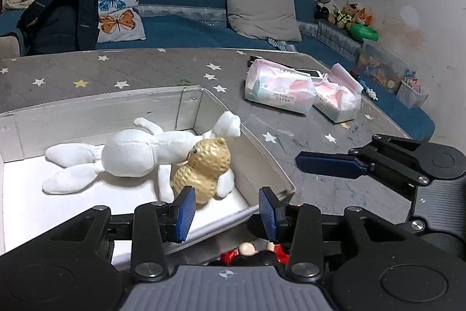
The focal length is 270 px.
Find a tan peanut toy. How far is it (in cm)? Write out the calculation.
Pixel: (208, 158)
Edges: (187, 158), (219, 175)
Size in pixels = sqrt((219 - 187)^2 + (175 - 158)^2) = 36 px
Physical size: about 3.6 cm
Depth = focal length * physical size / size in pixels = 270 * 3.6 / 36 = 27.0 cm
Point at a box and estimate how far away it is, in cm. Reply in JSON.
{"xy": [384, 67], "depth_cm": 169.2}
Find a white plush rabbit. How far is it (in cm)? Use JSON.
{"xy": [132, 151], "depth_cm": 25.8}
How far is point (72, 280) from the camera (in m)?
0.048
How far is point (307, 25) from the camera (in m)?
2.259
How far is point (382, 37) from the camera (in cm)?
192.4
